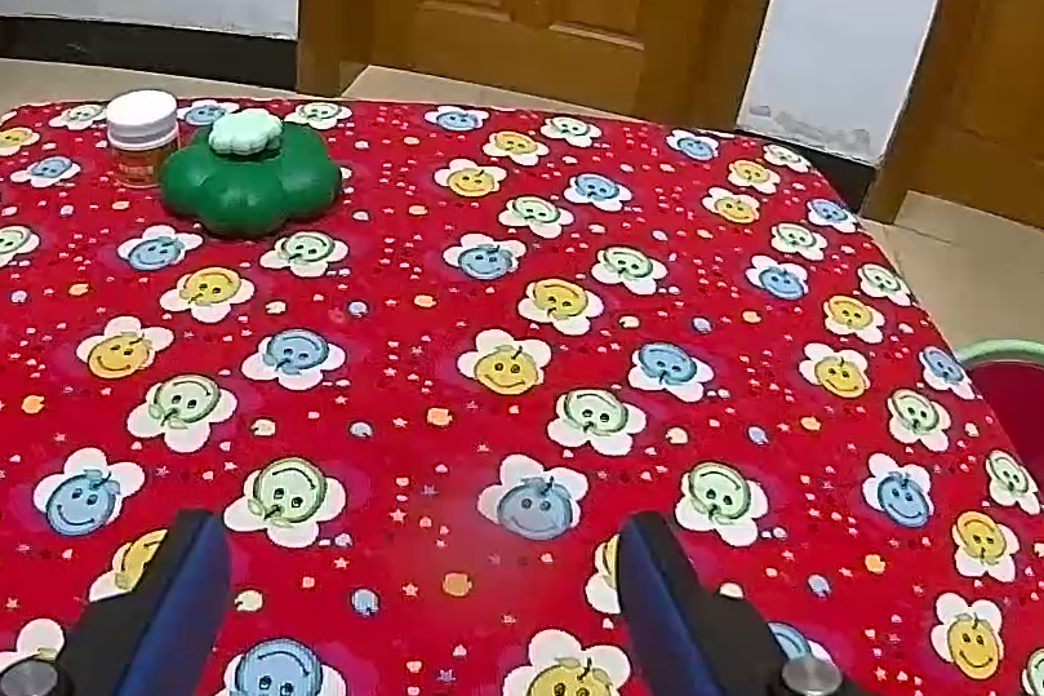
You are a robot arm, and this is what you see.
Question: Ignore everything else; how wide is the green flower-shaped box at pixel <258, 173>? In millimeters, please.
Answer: About 89 millimeters across.

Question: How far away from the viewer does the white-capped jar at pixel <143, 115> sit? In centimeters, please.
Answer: Roughly 39.6 centimeters from the viewpoint.

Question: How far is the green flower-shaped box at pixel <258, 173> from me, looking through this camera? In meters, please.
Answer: Looks like 0.390 meters.

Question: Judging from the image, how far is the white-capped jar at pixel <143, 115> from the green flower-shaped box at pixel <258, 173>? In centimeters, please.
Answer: Best guess: 7.6 centimeters.

